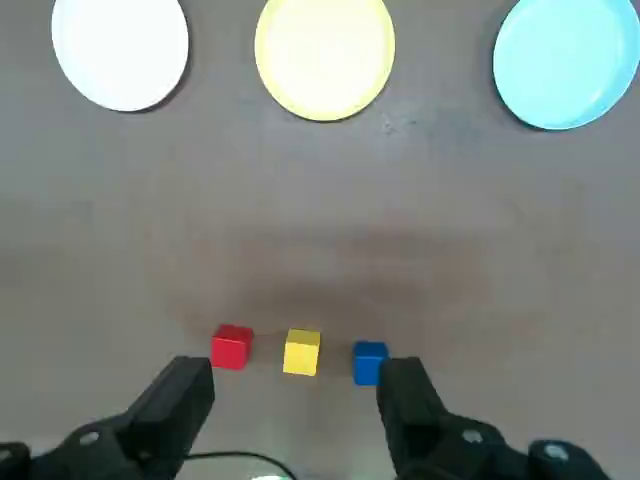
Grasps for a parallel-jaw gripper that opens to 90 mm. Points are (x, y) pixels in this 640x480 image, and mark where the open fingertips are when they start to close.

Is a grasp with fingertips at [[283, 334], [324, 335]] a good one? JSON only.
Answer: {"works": true}

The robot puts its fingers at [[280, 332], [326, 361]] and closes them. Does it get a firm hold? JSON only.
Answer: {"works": true}

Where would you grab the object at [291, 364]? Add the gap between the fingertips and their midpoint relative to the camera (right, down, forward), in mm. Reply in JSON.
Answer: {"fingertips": [[280, 346], [324, 351]], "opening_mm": 69, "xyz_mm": [-32, 162, 597]}

